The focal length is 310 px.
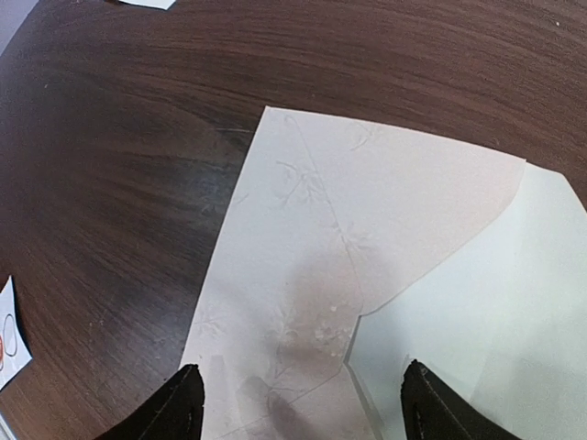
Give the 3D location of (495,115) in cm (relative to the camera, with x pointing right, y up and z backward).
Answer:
(8.1, 4.2, -10.5)

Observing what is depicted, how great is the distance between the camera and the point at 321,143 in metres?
0.121

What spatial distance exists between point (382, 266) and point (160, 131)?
12.4 cm

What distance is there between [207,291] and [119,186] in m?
0.079

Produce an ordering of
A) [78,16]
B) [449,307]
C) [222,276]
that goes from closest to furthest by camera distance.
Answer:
[449,307] < [222,276] < [78,16]

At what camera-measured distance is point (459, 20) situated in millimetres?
119

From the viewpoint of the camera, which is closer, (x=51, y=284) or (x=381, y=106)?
(x=381, y=106)

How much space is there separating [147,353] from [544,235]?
0.563 ft

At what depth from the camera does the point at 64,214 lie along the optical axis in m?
0.156

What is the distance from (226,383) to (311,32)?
0.165 m

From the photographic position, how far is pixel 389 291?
103 mm

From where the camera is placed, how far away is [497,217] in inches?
3.83

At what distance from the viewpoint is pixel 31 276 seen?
0.155 metres

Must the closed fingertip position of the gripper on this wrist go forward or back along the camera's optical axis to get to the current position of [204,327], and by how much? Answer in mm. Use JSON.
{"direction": "forward", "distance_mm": 24}

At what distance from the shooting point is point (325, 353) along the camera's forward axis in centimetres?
10.3

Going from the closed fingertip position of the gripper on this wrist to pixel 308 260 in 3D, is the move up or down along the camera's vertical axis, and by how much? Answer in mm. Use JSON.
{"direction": "up", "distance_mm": 39}

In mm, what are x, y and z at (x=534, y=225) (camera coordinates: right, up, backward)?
(88, -3, -93)

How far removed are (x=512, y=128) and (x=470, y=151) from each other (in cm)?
2.4

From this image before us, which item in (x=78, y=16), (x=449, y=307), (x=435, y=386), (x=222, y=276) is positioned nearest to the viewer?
(x=435, y=386)

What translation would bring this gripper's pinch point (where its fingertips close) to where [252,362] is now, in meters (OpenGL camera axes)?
(-0.019, 0.000, -0.016)

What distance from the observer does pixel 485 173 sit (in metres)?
0.102

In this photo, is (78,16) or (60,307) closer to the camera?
(60,307)

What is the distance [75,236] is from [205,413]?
121 mm

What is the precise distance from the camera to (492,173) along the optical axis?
101 millimetres

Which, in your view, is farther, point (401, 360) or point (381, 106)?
point (381, 106)

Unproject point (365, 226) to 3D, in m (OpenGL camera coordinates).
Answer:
(0.024, -0.003, -0.110)

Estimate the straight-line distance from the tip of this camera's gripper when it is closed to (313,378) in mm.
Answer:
11
